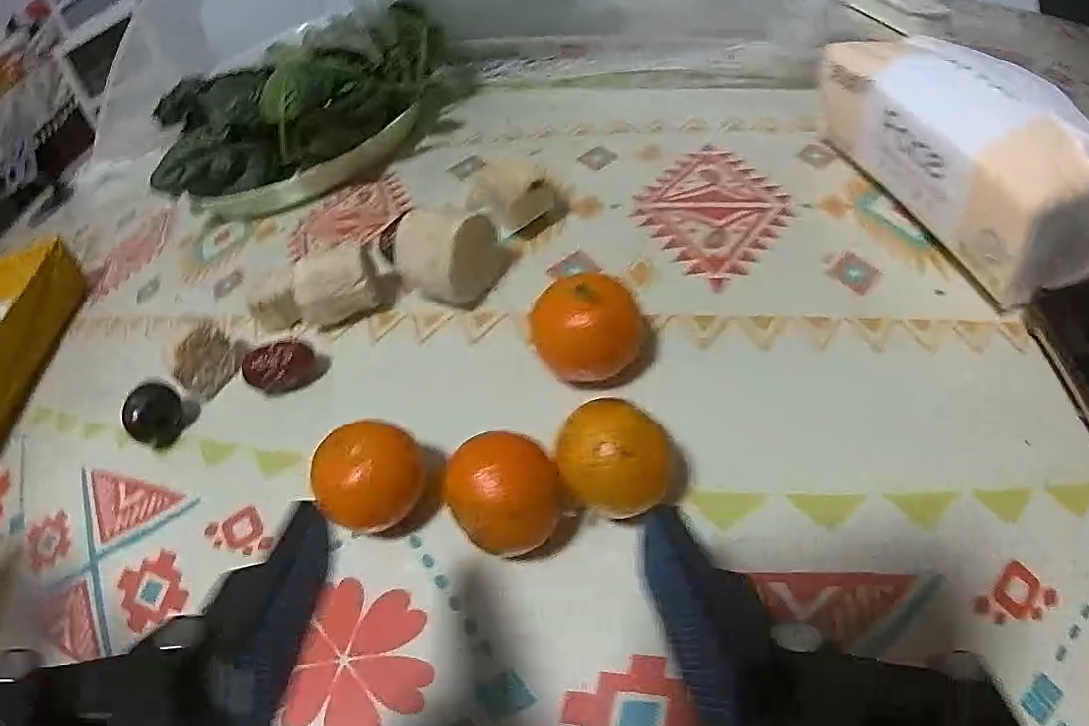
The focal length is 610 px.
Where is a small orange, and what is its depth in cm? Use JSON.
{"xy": [369, 473], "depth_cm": 16.3}
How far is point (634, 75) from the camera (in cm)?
33.9
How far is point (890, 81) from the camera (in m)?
0.190
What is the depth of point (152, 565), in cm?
18.8
